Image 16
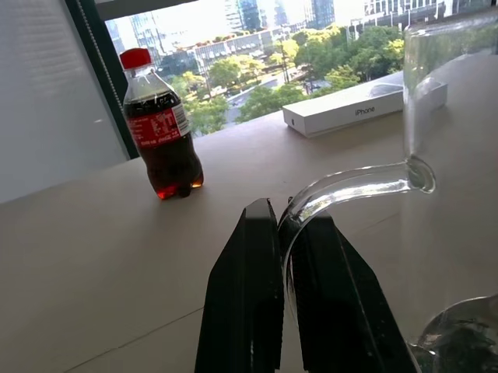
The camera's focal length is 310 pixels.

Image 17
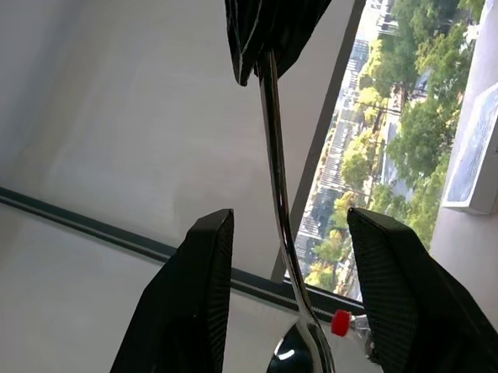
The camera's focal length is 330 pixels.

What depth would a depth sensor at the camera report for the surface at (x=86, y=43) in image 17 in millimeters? 810mm
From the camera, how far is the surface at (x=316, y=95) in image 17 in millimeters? 641mm
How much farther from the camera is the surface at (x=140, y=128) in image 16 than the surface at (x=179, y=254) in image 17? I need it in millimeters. 219mm
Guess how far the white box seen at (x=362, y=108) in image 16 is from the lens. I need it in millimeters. 421mm
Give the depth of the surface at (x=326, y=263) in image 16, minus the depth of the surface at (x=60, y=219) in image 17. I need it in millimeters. -691mm
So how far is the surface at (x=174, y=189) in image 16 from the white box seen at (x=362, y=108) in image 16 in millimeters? 273mm
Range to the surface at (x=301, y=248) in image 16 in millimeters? 73mm
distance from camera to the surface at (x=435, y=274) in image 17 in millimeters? 66mm
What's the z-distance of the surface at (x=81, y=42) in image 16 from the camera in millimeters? 599mm
